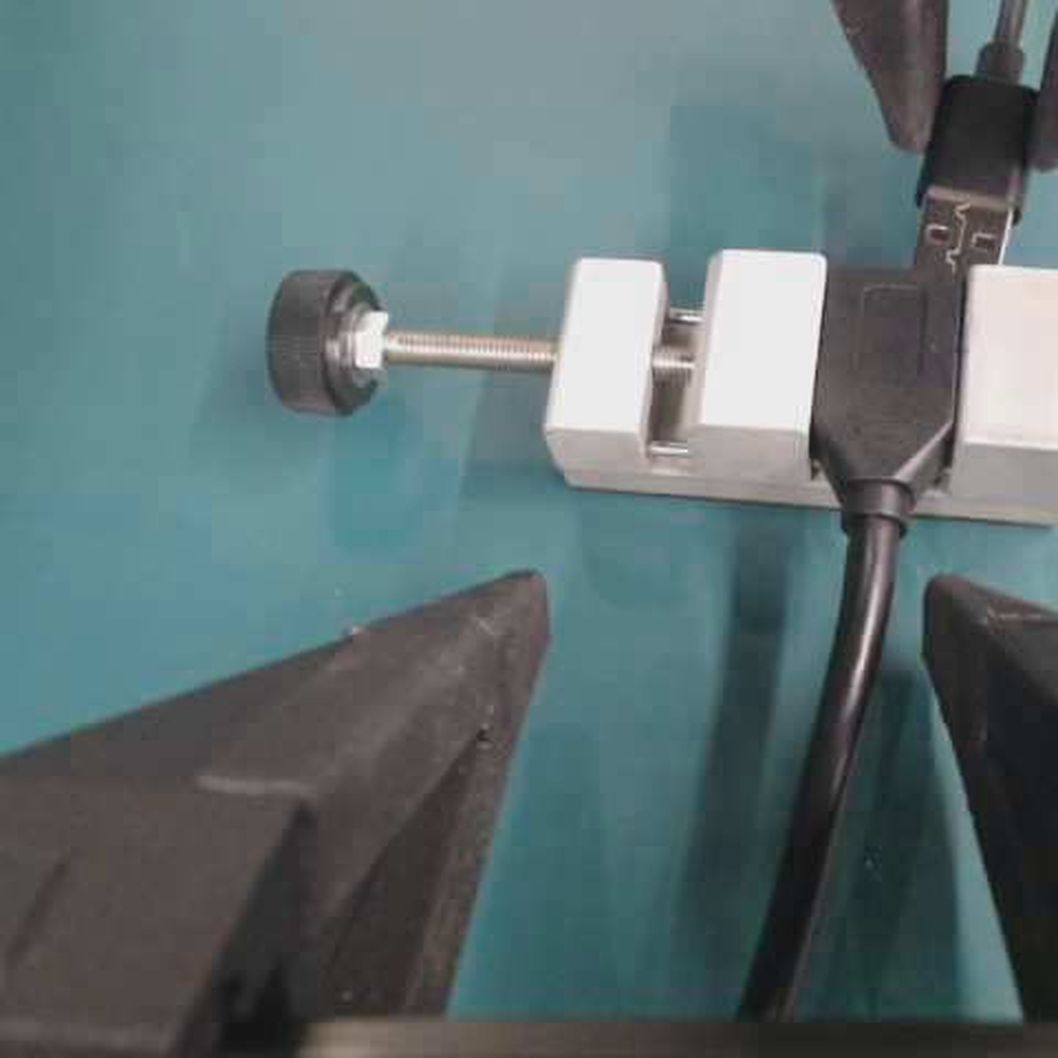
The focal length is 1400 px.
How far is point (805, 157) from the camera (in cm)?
20.9
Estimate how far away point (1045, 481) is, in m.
0.170
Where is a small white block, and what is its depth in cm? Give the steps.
Location: (600, 395)
Edge pixels: (592, 471), (618, 261)
Span in the image = √((618 - 592)² + (471 - 261)²) = 212 px
Actual span ≈ 2.7 cm
Distance = focal length × actual span / span in the image = 1400 × 2.7 / 212 = 17.8 cm
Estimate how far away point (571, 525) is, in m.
0.186
